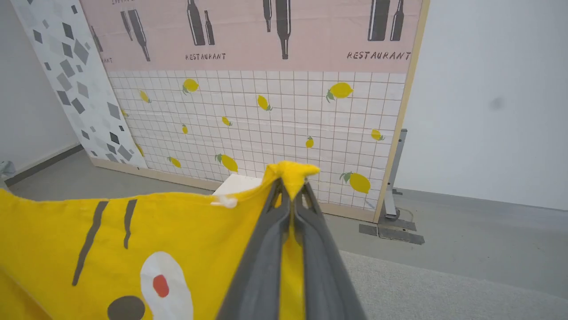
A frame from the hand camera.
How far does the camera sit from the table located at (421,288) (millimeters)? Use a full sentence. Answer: The range from the camera to the table located at (421,288) is 361 mm.
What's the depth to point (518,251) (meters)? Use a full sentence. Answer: The estimated depth of point (518,251) from the camera is 0.797 m.
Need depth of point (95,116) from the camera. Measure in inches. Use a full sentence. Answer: The camera sees point (95,116) at a depth of 46.4 in.
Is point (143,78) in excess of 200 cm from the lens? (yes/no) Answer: no
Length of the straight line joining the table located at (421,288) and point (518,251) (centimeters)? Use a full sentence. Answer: As the crow flies, the table located at (421,288) to point (518,251) is 80.5 cm.
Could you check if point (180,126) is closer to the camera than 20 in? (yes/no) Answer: no
